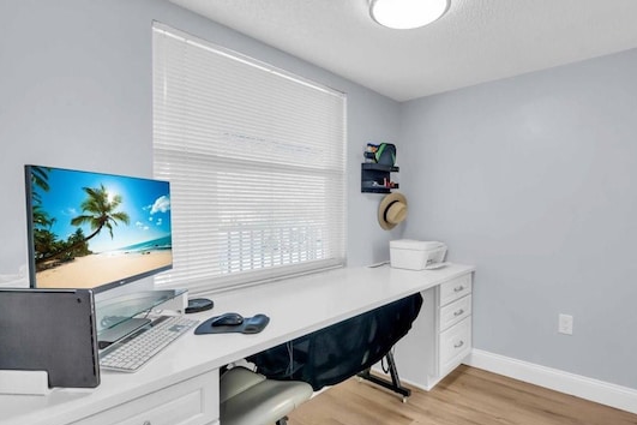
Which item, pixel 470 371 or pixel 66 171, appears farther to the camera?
pixel 470 371

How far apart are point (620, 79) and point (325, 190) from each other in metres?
2.00

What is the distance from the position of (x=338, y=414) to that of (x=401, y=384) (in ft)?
1.73

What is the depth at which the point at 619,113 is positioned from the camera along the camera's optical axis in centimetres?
207

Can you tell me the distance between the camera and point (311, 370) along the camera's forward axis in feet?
5.08

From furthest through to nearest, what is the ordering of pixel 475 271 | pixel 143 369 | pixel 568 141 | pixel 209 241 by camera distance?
pixel 475 271 > pixel 568 141 > pixel 209 241 > pixel 143 369

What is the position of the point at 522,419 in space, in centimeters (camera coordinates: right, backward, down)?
(120, -201, 121)

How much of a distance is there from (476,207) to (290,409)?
2103 mm

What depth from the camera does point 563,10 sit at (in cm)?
163

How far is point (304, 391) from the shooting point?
1.31 metres

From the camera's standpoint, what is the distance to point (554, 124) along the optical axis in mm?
2322

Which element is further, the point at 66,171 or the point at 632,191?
the point at 632,191

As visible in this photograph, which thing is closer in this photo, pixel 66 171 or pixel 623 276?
pixel 66 171

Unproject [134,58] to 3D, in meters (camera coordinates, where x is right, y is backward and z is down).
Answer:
(-0.81, -1.62, -0.69)

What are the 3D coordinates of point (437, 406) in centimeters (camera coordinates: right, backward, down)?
(75, -218, 121)

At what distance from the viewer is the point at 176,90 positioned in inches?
70.6

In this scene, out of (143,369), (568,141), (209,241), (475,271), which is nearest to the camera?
(143,369)

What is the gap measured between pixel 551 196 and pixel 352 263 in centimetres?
149

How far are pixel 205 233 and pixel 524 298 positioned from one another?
7.26 ft

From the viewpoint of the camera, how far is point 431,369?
2314 millimetres

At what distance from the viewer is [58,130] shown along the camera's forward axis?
4.67 feet

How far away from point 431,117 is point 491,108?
502mm

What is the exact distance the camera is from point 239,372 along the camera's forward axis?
1.55 m
